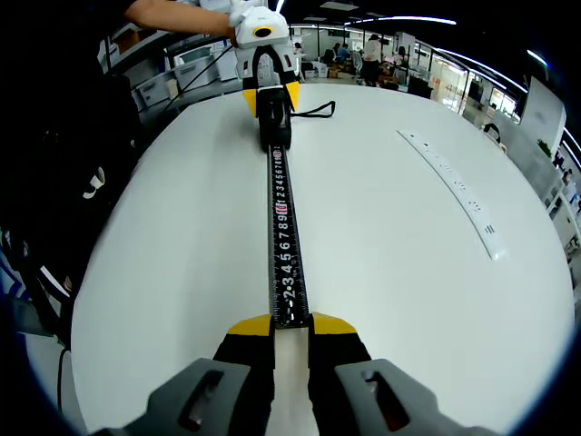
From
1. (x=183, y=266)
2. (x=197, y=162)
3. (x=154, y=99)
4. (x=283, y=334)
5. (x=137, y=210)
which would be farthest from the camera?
(x=154, y=99)

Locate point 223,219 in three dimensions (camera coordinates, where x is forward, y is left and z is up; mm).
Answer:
(190, 73, 5)

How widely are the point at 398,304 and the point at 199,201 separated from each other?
233mm

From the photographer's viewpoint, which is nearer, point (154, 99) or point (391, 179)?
point (391, 179)

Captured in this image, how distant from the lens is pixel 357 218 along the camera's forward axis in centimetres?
18.3

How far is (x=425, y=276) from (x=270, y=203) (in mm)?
165

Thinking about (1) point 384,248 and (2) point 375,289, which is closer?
(2) point 375,289

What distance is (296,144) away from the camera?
273 mm

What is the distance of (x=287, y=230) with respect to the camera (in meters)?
0.167

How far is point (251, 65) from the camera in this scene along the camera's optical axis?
0.706 feet

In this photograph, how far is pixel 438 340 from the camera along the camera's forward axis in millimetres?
103

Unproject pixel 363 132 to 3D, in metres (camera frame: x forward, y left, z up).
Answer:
(0.300, -0.125, 0.165)

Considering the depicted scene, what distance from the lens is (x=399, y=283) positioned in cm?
14.0

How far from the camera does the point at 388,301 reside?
5.19 inches

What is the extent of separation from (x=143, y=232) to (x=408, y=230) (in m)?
0.304

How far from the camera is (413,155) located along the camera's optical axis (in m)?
0.256

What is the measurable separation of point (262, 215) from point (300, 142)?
0.153 meters

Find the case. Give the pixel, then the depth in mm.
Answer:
[273, 118], 222 mm
